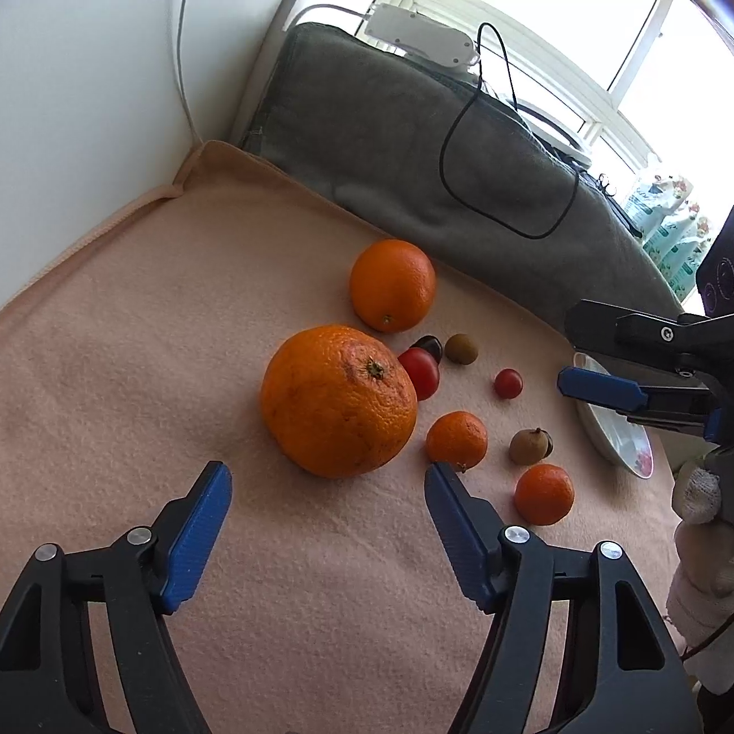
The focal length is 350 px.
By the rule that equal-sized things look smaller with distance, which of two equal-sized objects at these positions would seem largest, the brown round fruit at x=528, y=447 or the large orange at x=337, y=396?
the large orange
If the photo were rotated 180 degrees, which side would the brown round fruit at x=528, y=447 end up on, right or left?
left
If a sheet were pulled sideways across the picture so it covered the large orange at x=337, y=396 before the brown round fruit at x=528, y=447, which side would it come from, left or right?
left
